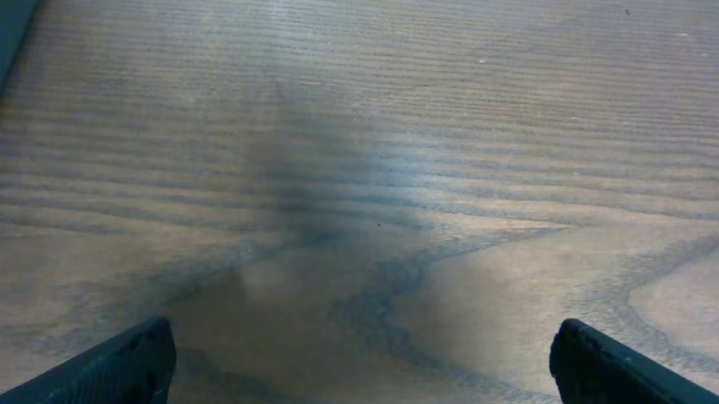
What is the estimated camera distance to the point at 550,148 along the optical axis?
19.9cm

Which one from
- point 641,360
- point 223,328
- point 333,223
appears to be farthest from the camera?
point 333,223

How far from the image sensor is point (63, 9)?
0.19 metres

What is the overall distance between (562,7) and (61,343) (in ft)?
0.98

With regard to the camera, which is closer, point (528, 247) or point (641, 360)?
point (641, 360)

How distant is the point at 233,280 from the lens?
15.5 centimetres

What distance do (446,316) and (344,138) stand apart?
0.09m

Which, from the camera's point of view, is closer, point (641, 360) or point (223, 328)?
point (641, 360)

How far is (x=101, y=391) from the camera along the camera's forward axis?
2.95 inches

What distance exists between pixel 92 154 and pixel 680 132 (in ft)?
0.96

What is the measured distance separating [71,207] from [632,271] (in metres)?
0.24

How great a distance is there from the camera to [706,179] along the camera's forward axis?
20.7 cm

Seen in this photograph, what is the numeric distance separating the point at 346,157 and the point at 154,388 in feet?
0.38

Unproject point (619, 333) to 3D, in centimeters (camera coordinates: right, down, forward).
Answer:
(11.2, 5.7, 17.0)

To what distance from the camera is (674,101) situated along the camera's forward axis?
8.81 inches

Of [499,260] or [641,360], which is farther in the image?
[499,260]

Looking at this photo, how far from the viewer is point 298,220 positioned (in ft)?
0.55

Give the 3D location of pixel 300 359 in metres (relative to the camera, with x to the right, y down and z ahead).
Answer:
(-0.022, 0.059, 0.149)

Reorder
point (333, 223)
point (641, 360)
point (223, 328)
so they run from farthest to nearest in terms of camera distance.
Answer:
point (333, 223), point (223, 328), point (641, 360)

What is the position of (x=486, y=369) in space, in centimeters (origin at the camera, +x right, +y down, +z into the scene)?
(5.0, 6.6, 15.7)

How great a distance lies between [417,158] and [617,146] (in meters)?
0.11

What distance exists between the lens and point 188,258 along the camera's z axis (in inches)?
6.12

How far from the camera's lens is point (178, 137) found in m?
0.17
